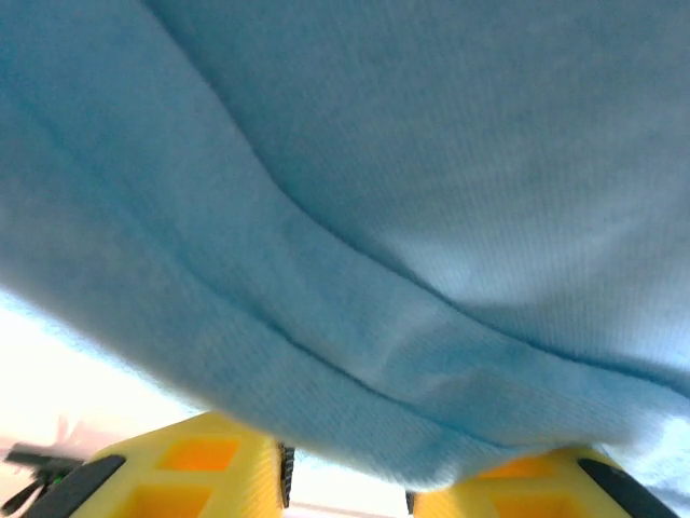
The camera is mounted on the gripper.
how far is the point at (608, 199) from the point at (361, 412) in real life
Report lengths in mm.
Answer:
49mm
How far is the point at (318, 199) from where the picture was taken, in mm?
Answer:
65mm
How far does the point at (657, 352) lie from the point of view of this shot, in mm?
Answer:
70mm
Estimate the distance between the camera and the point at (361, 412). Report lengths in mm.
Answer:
68mm
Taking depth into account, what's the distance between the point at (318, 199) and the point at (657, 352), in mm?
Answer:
61mm
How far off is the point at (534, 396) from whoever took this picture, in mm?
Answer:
67mm
